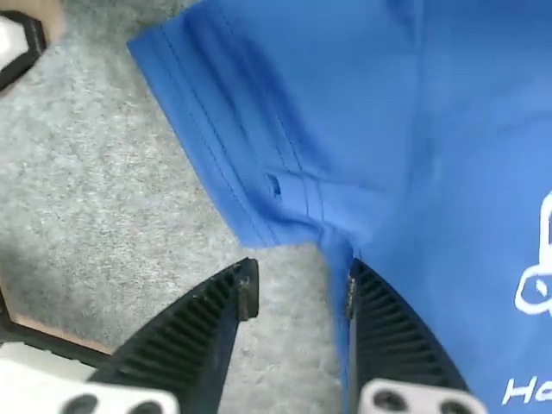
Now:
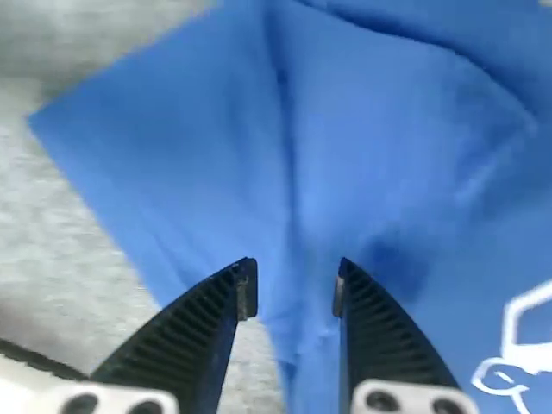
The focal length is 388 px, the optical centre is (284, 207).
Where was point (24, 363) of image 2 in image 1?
[48, 351]
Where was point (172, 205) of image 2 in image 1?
[243, 137]
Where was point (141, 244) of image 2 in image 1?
[207, 183]
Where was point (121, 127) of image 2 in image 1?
[206, 57]
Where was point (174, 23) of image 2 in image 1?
out of view
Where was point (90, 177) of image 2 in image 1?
[167, 110]
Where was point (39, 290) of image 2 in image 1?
[86, 249]
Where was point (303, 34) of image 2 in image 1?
out of view
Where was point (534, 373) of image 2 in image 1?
out of view
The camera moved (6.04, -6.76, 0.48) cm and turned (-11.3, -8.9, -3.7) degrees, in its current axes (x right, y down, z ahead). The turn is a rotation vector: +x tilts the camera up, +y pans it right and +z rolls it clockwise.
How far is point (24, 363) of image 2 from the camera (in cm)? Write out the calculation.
Same point in image 1: (48, 351)
Lens distortion: small
With the camera's turn undone = (48, 351) rotated by (11.3, 8.9, 3.7) degrees = (127, 250)
Parallax in y = 250 - 363 = -113 px
Pixels from centre = 250 - 207 = 43 px
Depth = (focal length · move down - pixels from centre · move ahead) / parallax = (388 · (-6.76) - 43 · 0.48) / (-113) = (-2622.88 - 20.64) / (-113) = -2643.52 / (-113) = 23.4 cm
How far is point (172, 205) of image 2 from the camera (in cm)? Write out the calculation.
Same point in image 1: (243, 137)
Lens distortion: small
With the camera's turn undone = (243, 137) rotated by (11.3, 8.9, 3.7) degrees = (310, 54)
Parallax in y = 54 - 205 = -151 px
Pixels from centre = 54 - 207 = -153 px
Depth = (focal length · move down - pixels from centre · move ahead) / parallax = (388 · (-6.76) - (-153) · 0.48) / (-151) = (-2622.88 - (-73.44)) / (-151) = -2549.44 / (-151) = 16.9 cm
